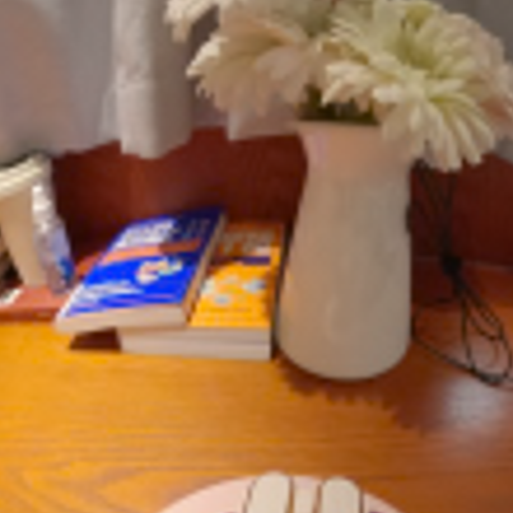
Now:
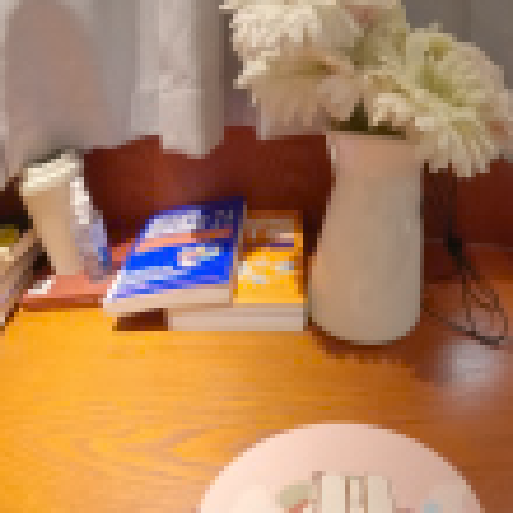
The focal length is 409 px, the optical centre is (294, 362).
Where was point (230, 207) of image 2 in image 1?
[206, 218]
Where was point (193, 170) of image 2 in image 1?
[166, 176]
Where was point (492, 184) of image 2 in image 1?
[498, 192]
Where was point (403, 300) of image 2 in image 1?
[387, 327]
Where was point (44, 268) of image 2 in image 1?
[14, 277]
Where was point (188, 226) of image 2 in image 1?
[158, 237]
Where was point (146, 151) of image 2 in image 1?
[121, 156]
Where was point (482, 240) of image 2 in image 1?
[489, 260]
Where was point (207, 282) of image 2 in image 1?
[161, 300]
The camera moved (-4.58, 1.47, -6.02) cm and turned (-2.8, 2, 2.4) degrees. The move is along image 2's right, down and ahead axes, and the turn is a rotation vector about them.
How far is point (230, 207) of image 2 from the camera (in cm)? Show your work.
Match in image 1: (206, 218)
Lens distortion: too large to triangulate
Estimated depth ≈ 51.7 cm
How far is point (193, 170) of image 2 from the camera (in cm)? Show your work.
Match in image 1: (166, 176)
Lens distortion: too large to triangulate
Estimated depth ≈ 50.8 cm
